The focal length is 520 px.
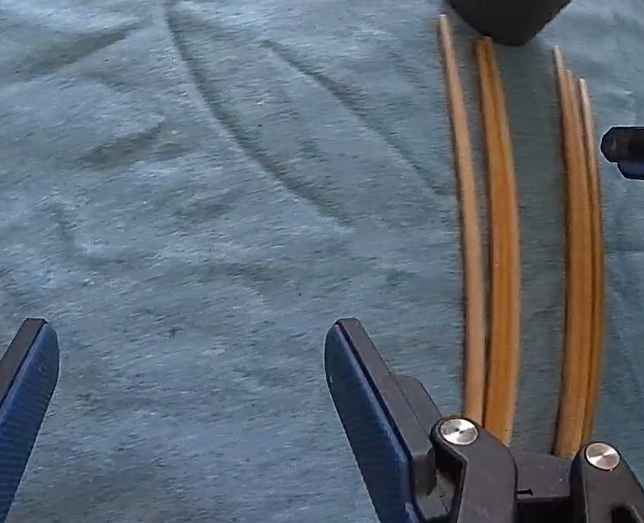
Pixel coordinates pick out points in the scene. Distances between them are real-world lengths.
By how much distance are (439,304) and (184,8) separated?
0.556 feet

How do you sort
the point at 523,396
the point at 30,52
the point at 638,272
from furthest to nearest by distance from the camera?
the point at 638,272 > the point at 523,396 > the point at 30,52

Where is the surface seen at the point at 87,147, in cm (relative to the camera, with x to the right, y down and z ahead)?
(-8.7, -4.2, 17.6)

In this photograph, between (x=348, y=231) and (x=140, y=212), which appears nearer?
(x=140, y=212)

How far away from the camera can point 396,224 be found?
0.215 meters

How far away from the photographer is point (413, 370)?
201mm

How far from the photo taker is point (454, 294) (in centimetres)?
21.7

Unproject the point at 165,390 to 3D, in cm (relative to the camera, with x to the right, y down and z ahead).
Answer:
(-5.1, 4.4, 16.6)

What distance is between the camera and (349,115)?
22.1cm

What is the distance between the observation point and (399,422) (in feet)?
0.287

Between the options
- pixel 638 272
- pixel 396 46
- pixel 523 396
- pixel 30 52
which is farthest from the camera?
pixel 638 272

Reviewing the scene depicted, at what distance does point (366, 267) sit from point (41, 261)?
122 mm

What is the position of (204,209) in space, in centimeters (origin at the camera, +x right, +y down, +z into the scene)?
(-4.3, -1.9, 18.7)

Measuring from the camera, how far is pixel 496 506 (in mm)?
69

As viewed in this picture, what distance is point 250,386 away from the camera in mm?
177

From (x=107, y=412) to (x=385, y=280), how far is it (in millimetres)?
114

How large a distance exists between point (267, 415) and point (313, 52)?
0.156m

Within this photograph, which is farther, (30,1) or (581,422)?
(581,422)

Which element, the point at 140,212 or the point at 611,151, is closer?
the point at 140,212

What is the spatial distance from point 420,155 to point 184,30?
118 mm

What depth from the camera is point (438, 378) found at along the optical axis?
0.669 feet

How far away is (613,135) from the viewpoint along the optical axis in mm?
248

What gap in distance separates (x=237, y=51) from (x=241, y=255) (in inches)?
3.57
